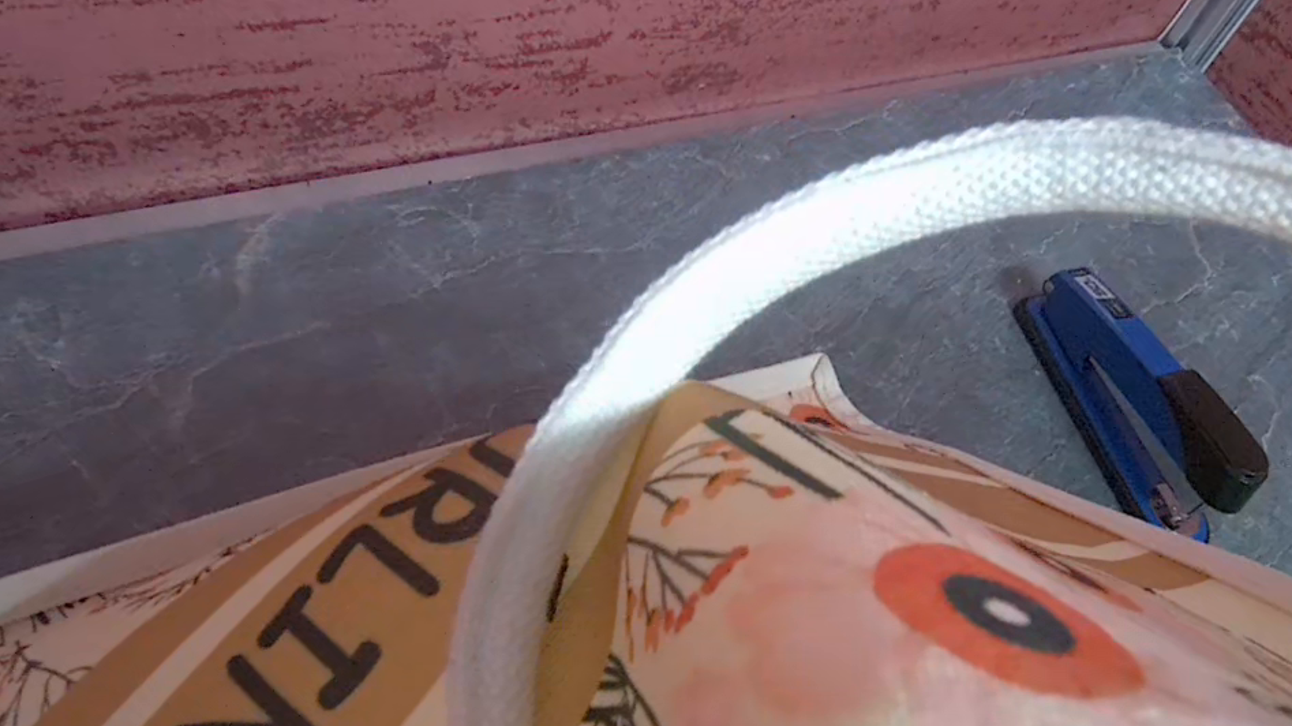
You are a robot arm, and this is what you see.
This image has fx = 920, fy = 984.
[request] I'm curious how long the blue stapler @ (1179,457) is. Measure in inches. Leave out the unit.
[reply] 5.6
